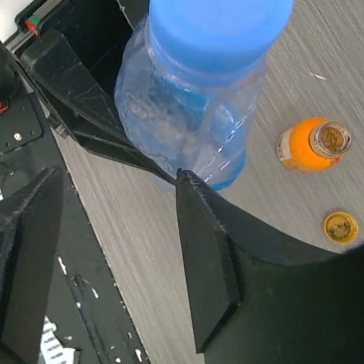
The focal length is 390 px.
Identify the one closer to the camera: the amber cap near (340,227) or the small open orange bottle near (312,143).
It looks like the small open orange bottle is nearer.

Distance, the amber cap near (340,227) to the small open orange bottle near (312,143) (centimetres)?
They're about 15 cm apart.

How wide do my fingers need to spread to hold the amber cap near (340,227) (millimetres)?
Maybe 41 mm.

